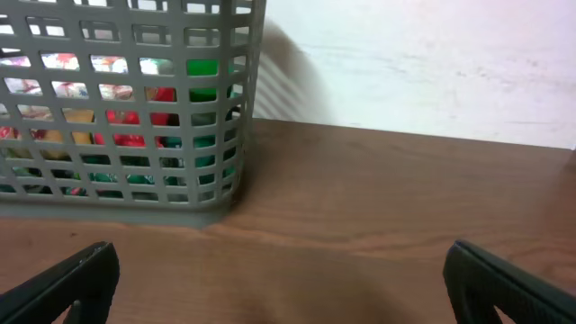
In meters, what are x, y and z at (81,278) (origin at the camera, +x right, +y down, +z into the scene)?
(-0.054, 0.031, 0.076)

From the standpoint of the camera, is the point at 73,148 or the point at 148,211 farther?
the point at 148,211

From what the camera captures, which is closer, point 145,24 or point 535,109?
point 145,24

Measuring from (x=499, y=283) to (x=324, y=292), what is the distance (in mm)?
229

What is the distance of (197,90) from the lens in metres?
0.25

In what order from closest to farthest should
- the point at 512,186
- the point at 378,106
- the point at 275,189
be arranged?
the point at 275,189
the point at 512,186
the point at 378,106

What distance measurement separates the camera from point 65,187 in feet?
0.98

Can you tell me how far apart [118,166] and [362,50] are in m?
0.46

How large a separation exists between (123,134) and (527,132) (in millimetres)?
726

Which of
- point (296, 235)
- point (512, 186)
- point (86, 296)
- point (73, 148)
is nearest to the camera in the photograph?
point (86, 296)

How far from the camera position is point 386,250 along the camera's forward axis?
32.9 centimetres

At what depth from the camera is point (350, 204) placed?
1.297 feet

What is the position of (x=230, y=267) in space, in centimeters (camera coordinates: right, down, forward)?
(-5.5, 10.8, 29.5)

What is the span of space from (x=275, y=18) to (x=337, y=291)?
467 mm

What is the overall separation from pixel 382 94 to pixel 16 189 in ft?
1.88

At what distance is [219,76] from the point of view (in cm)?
23.3

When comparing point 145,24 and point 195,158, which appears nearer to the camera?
point 145,24

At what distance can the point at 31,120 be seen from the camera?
245 mm

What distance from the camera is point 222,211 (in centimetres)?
35.2

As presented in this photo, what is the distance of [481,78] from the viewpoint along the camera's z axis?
0.55m

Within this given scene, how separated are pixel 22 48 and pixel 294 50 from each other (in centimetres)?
42.8

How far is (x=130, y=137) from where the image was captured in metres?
0.26

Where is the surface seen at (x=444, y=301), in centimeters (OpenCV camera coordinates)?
(15.2, 13.5, 27.7)
